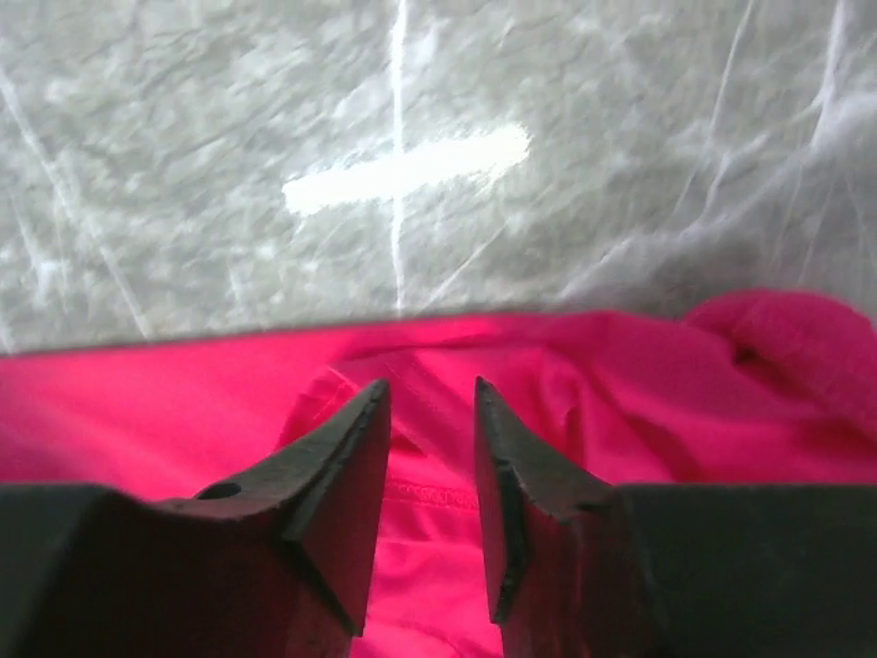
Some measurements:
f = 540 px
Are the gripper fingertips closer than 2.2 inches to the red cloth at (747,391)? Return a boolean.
False
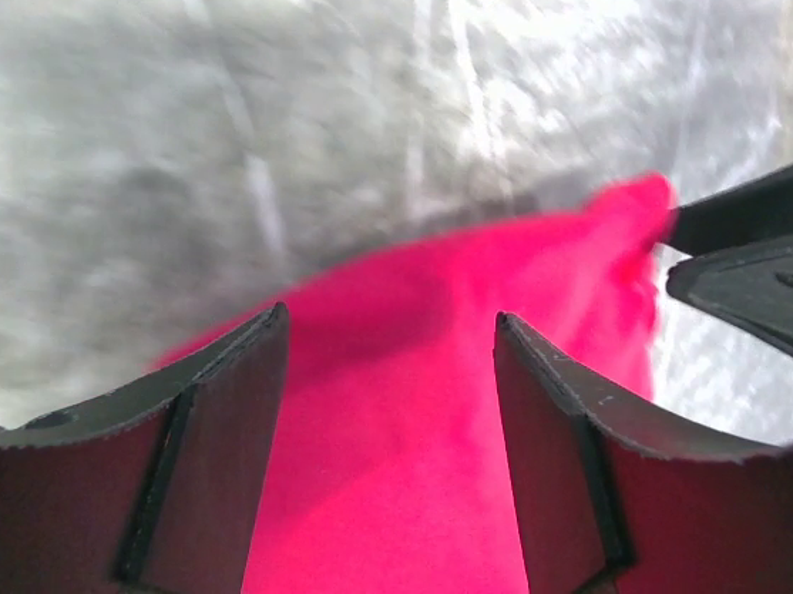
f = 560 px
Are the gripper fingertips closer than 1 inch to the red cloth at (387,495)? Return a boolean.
False
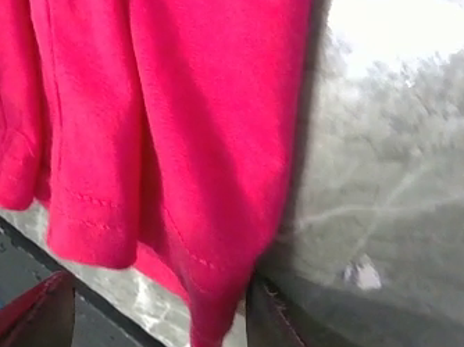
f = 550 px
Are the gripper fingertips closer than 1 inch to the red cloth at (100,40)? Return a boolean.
False
